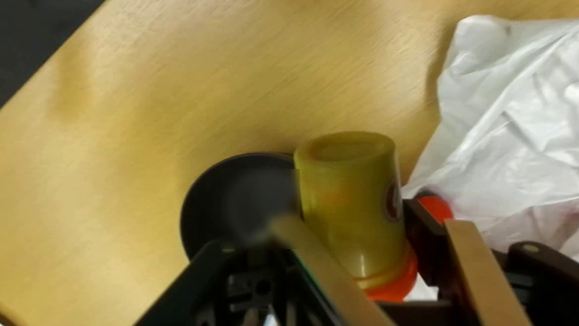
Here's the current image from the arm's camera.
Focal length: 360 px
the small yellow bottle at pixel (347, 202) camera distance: 0.129 m.
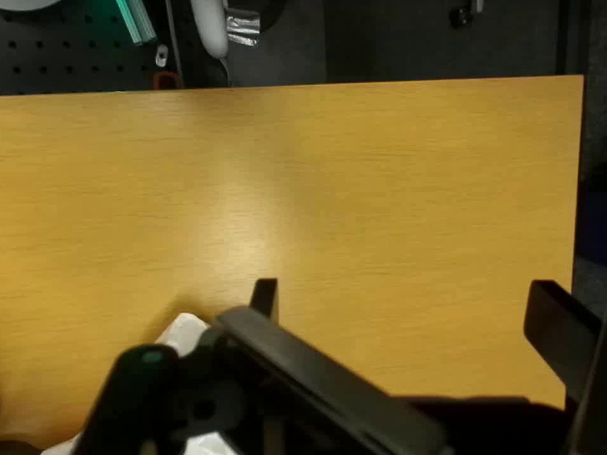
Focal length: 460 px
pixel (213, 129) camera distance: 0.445 m.
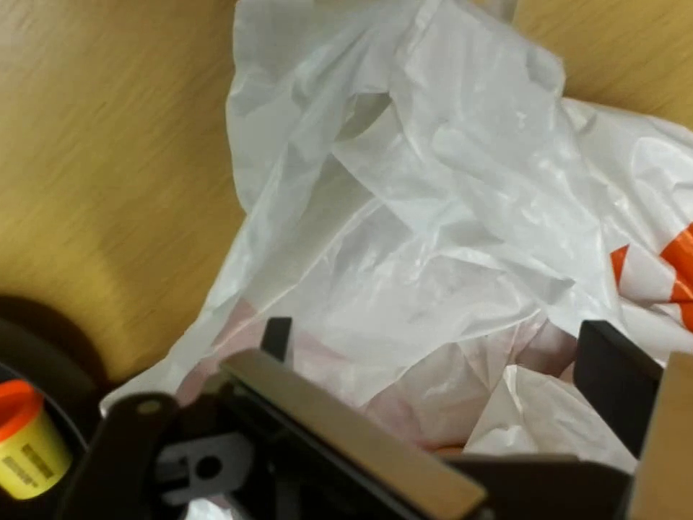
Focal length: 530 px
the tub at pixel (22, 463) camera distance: 0.282 m.
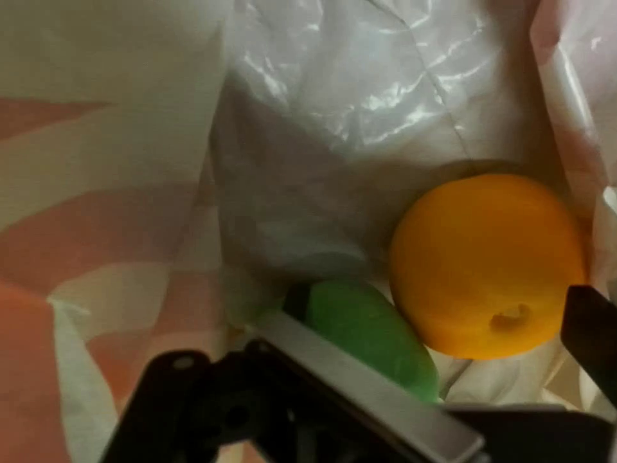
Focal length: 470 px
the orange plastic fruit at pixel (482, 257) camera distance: 0.160 m.
